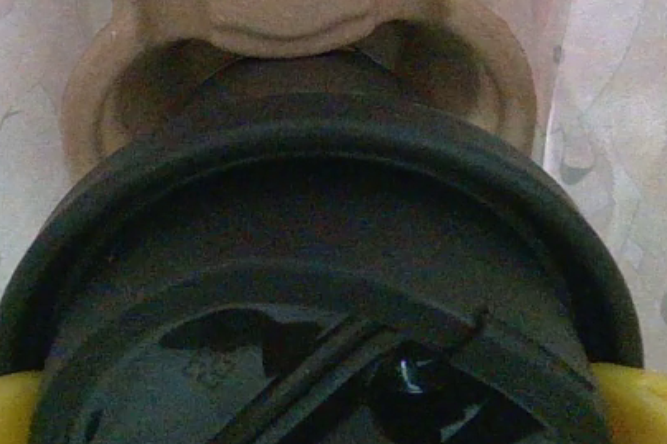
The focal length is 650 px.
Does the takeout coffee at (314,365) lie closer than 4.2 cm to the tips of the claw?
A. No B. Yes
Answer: B. Yes
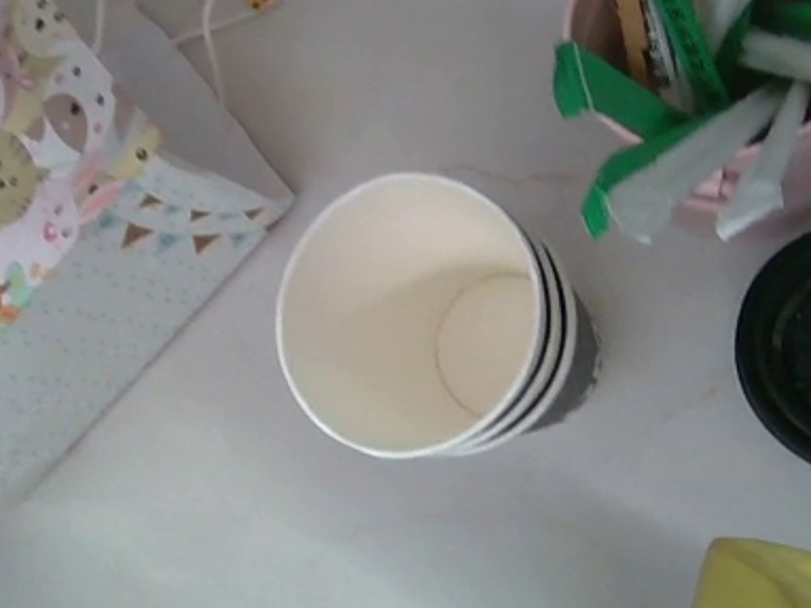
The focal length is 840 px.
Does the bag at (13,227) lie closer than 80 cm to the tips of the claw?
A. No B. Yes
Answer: B. Yes
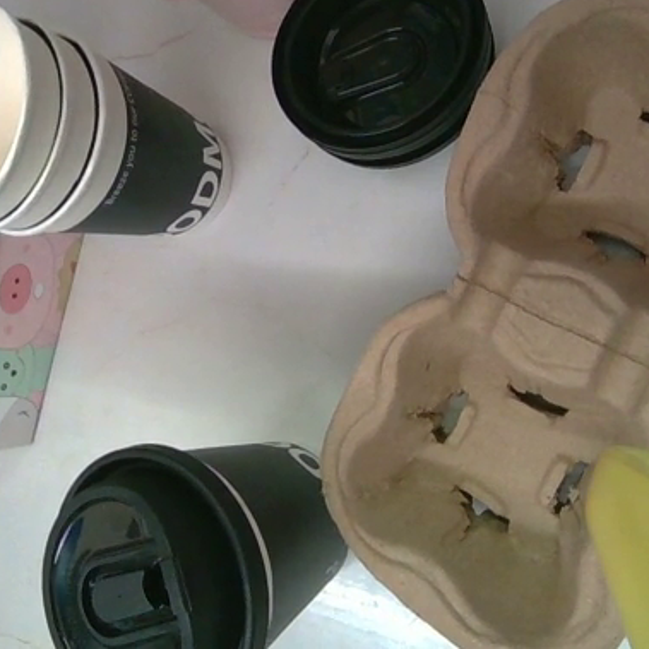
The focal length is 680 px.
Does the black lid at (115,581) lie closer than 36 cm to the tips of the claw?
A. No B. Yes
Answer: B. Yes
